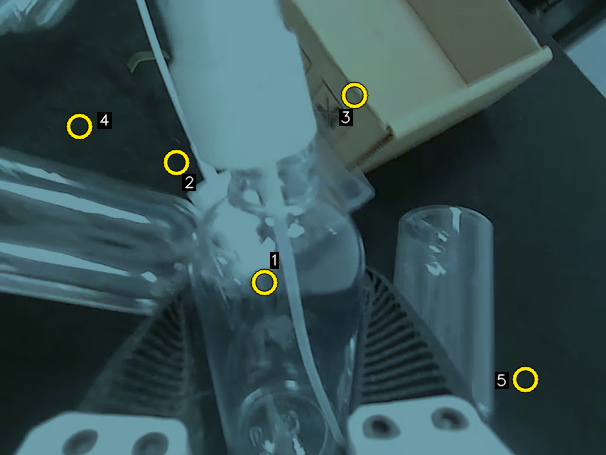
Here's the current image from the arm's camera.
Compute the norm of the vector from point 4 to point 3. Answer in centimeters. roughly 10.6 cm
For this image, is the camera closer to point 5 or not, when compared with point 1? no
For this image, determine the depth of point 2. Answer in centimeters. roughly 17.6 cm
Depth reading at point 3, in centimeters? roughly 16.5 cm
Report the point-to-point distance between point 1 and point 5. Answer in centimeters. roughly 17.8 cm
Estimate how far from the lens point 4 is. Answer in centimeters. roughly 16.5 cm
